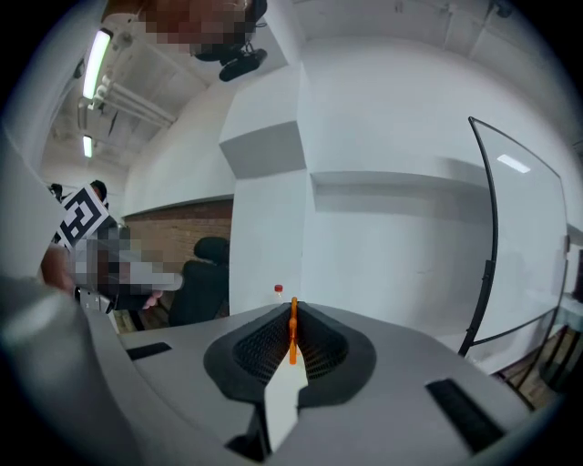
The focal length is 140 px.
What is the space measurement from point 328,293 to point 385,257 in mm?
335

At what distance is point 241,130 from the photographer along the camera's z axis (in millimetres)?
483

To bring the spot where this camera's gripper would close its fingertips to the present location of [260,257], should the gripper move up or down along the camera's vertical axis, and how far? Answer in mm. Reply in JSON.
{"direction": "down", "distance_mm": 53}

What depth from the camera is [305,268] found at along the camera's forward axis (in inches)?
22.68

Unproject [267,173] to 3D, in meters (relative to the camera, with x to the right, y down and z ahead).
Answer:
(-0.121, -0.276, 0.598)

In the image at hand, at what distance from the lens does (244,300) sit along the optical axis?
620 millimetres

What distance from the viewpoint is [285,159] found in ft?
1.738

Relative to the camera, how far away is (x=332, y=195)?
676mm

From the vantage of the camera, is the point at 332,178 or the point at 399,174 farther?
the point at 332,178

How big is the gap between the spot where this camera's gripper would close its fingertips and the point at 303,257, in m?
0.448

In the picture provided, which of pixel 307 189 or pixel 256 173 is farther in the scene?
pixel 256 173

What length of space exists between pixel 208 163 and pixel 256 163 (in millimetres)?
515

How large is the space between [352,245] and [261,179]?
0.535m

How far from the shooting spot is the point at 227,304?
75.0 centimetres

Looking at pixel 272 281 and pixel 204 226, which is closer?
pixel 272 281

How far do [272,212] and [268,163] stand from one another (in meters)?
0.219

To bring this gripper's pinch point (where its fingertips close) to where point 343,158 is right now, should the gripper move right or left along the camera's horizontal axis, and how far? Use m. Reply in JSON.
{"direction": "right", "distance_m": 0.216}

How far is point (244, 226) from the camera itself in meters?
0.633

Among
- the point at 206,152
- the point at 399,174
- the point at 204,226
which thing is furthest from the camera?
the point at 204,226

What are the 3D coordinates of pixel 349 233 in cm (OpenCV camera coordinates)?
(27.1, 0.1, 64.2)

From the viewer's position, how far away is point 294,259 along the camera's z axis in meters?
0.545

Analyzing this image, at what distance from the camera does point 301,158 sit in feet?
1.682

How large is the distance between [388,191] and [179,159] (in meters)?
1.607

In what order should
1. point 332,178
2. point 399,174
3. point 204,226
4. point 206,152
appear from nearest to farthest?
1. point 399,174
2. point 332,178
3. point 206,152
4. point 204,226

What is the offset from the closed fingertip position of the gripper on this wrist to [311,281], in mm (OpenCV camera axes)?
(102, 198, 579)

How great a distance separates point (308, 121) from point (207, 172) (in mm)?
719

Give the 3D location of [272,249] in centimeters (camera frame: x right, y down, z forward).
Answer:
(-8.8, 7.1, 57.8)
